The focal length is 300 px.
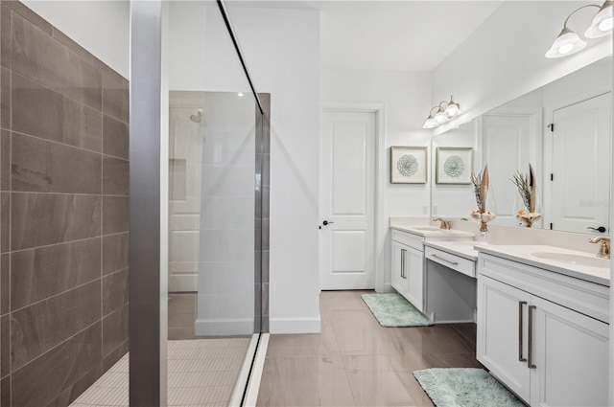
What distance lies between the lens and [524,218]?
7.02 ft

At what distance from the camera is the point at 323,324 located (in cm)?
269

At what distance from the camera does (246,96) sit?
1.80m

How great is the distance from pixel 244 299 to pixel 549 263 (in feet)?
5.08

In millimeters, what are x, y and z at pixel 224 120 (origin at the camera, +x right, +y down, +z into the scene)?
(-350, -353, 1260)

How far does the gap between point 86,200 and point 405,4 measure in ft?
8.94

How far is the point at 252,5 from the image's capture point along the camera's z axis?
2461mm

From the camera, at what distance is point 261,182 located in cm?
236

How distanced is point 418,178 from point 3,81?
141 inches

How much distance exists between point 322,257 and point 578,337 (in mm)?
2627

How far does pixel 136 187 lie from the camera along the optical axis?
0.56 metres

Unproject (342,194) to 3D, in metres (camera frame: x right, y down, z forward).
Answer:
(0.45, -0.11, 3.69)

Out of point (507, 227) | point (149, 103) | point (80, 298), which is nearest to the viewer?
point (149, 103)

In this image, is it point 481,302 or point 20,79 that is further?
point 481,302

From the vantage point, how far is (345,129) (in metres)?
3.69

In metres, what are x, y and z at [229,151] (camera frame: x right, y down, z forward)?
(-0.34, -0.23, 1.33)

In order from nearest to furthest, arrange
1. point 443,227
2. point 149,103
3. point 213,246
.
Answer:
point 149,103 → point 213,246 → point 443,227

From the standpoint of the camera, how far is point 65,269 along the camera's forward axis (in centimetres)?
154

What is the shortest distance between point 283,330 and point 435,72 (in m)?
3.37

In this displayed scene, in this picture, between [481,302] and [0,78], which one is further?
[481,302]

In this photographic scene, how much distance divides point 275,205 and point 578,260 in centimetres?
195

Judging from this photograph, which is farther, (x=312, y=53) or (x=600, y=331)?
(x=312, y=53)

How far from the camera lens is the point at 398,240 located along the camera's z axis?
11.0 feet
